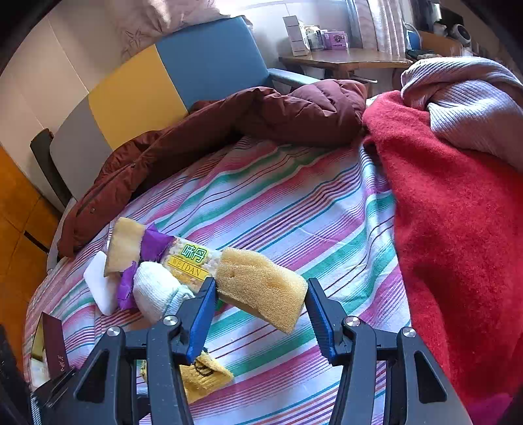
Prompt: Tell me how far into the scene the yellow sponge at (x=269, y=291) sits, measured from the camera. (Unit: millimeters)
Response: Its depth is about 97 mm.

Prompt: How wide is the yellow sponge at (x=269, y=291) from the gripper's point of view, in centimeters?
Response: 3.0 cm, roughly.

